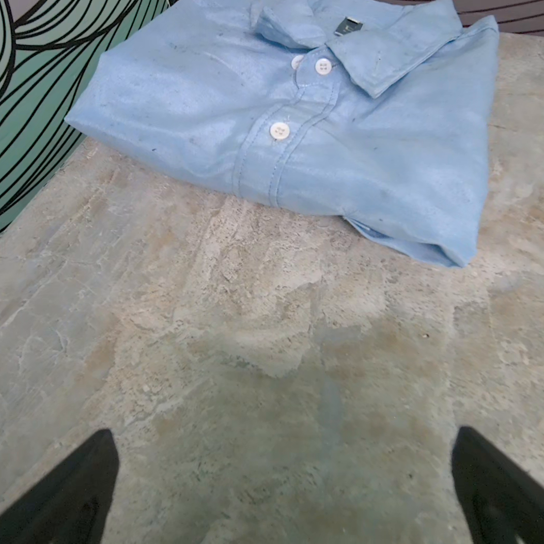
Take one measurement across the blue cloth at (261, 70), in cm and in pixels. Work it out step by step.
True size ≈ 24.3 cm
Edge pixels: (140, 30), (487, 147)
Size in pixels = √((487 - 140)² + (147 - 30)²) = 366 px
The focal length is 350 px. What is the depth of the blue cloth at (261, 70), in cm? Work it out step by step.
Distance from the camera = focal length × true size / size in pixels = 350 × 24.3 / 366 = 23.2 cm
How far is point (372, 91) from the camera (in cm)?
22.4
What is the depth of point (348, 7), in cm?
29.7
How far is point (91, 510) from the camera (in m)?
0.081
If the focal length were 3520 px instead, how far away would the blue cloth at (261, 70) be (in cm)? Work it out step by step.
Distance from the camera = focal length × true size / size in pixels = 3520 × 24.3 / 366 = 233.7 cm
